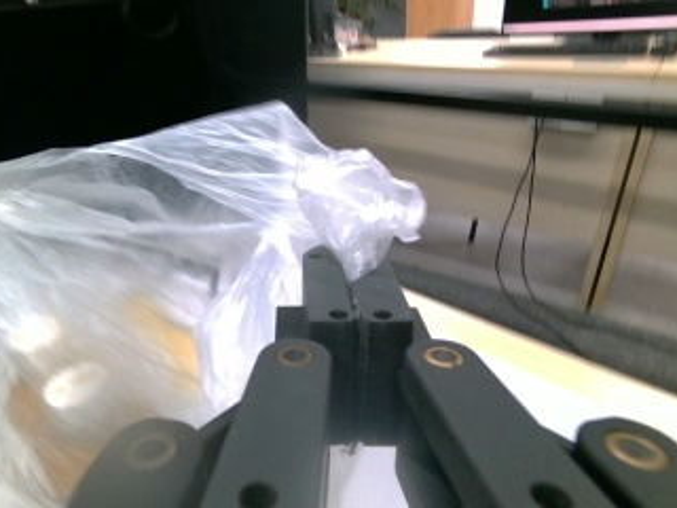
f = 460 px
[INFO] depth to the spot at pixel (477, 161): 153.2 centimeters.
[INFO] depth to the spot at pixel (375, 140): 171.0 centimeters.
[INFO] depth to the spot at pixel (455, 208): 165.0 centimeters.
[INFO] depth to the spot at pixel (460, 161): 156.6 centimeters.
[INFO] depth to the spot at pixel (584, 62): 130.5 centimeters.
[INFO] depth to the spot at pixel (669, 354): 143.1 centimeters.
